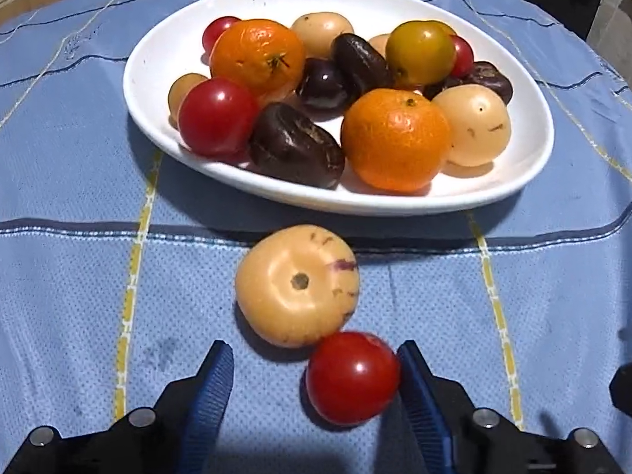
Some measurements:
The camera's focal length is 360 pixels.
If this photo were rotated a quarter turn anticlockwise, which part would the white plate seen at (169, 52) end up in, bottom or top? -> bottom
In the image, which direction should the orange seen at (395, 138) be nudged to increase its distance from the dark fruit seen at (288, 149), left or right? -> right
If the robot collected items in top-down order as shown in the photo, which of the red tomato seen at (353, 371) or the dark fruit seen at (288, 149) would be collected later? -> the red tomato
